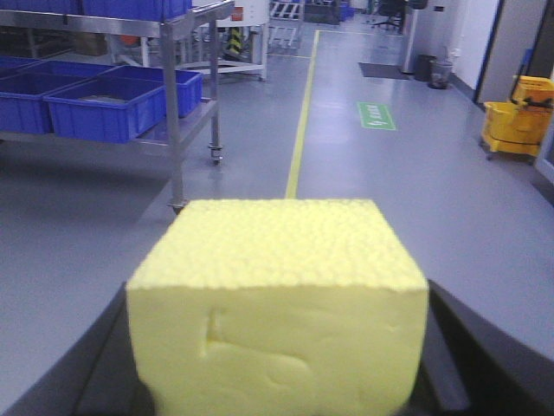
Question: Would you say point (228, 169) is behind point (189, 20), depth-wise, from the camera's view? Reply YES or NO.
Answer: YES

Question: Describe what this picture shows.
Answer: A pale yellow block with an orange-brown front is held close to the camera in a workshop-like space with a grey floor, a metal rack and blue containers.

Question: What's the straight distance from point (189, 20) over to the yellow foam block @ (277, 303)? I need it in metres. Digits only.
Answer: 1.82

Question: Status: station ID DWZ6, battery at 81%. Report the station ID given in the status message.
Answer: The station ID is DWZ6.

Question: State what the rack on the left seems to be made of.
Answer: The rack seems to be made of metal.

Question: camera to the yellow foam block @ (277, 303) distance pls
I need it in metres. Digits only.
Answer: 0.08

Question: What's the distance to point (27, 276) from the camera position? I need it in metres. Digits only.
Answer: 1.62

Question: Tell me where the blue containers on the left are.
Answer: The blue containers are on a metal rack.

